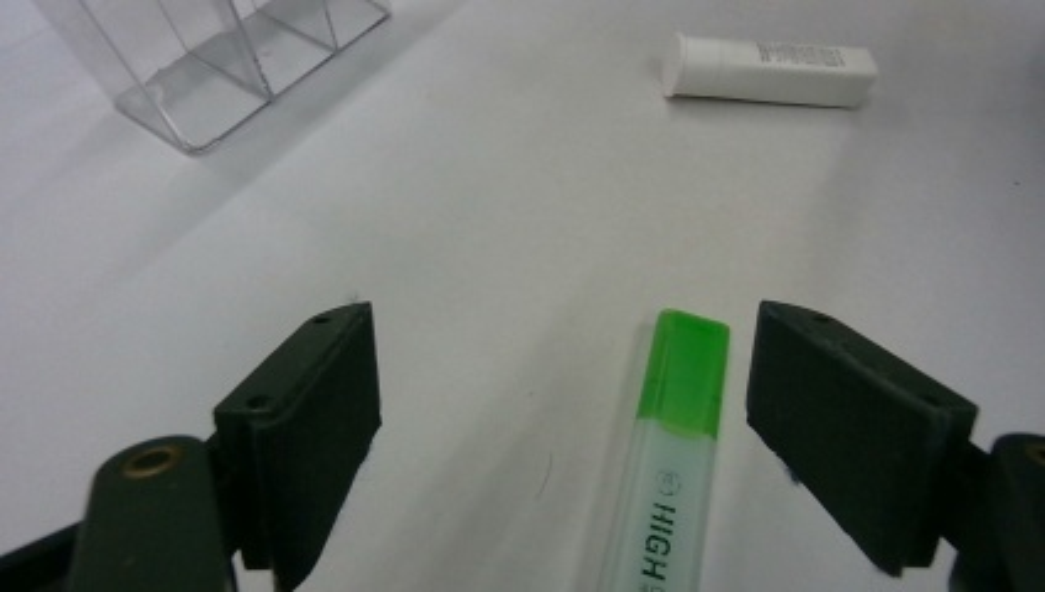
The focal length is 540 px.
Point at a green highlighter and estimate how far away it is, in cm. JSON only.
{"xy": [671, 445], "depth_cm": 15.2}
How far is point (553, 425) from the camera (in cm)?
16.8
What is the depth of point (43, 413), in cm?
16.5
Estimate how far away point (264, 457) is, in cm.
6.2
